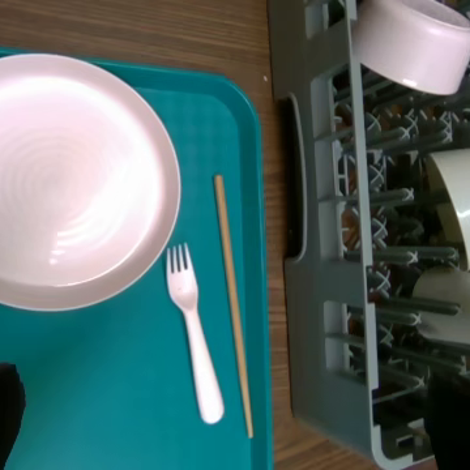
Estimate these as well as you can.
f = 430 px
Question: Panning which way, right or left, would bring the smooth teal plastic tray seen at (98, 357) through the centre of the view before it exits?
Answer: left

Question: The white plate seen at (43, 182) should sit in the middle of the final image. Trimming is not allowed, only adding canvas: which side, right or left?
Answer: left

